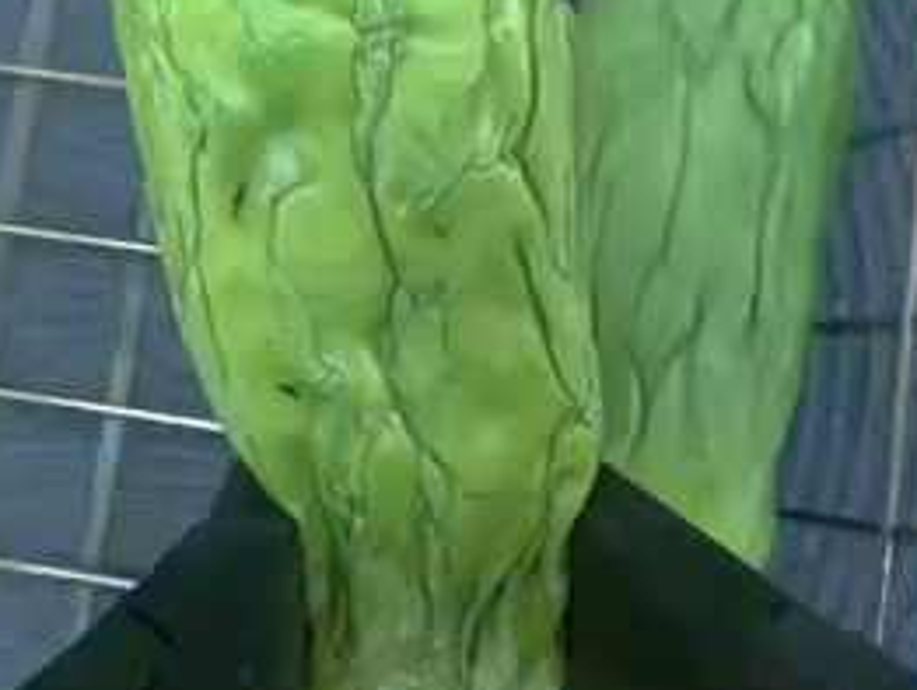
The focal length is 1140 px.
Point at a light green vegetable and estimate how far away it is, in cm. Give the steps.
Location: (344, 15)
Endpoints: (171, 277), (571, 212)
Size in pixels = √((571 − 171)² + (277 − 212)²) = 405 px
True size ≈ 3.2 cm
Distance = focal length × true size ÷ size in pixels = 1140 × 3.2 ÷ 405 = 9.0 cm
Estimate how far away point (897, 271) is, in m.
0.188
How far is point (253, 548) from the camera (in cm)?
8.5
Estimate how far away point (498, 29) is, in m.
0.083
